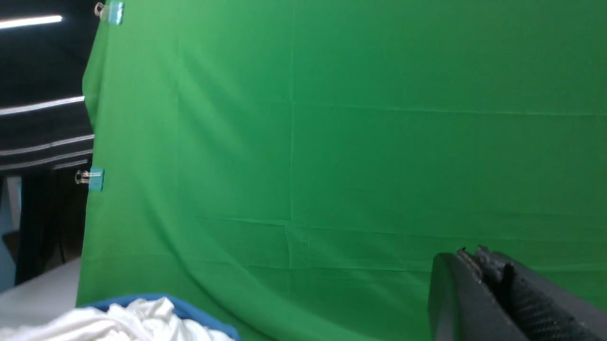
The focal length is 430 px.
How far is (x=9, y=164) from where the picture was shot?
1761mm

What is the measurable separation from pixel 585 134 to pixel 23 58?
196.5cm

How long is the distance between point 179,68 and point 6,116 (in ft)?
4.889

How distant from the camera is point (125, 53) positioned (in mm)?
682

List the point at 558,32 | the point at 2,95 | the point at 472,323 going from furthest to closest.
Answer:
the point at 2,95 > the point at 558,32 > the point at 472,323

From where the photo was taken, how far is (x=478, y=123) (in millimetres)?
673

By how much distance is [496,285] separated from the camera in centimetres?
9.7

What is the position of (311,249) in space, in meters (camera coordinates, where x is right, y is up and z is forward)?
(0.010, -0.120, 0.690)

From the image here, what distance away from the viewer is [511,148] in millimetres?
674

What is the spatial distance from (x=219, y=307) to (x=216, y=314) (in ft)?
0.038

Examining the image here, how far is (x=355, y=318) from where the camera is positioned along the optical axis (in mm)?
692

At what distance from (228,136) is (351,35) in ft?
0.823

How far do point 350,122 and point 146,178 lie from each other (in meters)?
0.340

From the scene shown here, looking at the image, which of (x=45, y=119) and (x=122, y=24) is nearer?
(x=122, y=24)

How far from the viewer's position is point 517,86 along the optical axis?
0.670 m

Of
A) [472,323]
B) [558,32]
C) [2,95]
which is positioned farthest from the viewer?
[2,95]

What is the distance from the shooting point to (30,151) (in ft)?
5.778

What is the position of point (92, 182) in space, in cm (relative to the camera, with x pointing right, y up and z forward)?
(-34.2, -1.0, 69.2)

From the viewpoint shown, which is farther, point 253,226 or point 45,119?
point 45,119

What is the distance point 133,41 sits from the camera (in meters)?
0.681

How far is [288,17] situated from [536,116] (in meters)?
0.417

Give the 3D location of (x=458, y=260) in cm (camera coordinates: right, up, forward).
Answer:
(3.8, -2.1, 10.6)

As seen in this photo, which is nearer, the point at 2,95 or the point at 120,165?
the point at 120,165
